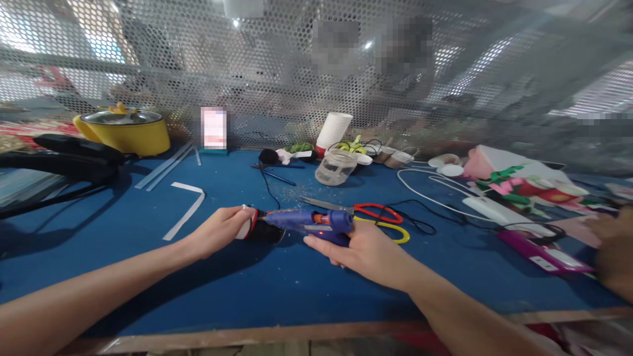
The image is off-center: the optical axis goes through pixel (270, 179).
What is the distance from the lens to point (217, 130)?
49.8 centimetres

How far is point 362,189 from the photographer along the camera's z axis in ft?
1.472

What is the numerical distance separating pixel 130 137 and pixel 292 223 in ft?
1.506

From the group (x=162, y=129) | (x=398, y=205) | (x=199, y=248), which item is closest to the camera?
(x=199, y=248)

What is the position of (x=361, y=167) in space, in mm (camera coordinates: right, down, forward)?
(327, -58, 571)

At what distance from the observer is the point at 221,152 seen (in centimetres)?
52.7

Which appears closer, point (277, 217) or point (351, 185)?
point (277, 217)

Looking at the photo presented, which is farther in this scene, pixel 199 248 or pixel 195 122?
pixel 195 122

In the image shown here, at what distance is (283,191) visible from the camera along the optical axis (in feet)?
1.324

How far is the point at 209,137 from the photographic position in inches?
20.16

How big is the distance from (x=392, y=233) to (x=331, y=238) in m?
0.236

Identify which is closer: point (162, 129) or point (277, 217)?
point (277, 217)

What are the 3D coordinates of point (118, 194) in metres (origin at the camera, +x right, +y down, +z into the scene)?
(-0.322, 0.041, 0.340)

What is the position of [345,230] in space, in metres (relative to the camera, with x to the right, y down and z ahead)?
(0.073, 0.064, 0.153)

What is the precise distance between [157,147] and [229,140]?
220 millimetres

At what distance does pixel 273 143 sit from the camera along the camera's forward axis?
0.611m

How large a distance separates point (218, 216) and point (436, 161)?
34.80 inches

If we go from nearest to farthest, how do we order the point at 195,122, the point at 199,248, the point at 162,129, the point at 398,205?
the point at 199,248 → the point at 398,205 → the point at 162,129 → the point at 195,122

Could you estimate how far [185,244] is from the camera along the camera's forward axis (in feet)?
0.585

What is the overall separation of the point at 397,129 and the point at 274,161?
70.6 cm

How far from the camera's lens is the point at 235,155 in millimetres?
544

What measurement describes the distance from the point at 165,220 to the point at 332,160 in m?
0.396

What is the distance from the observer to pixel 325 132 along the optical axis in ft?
1.664
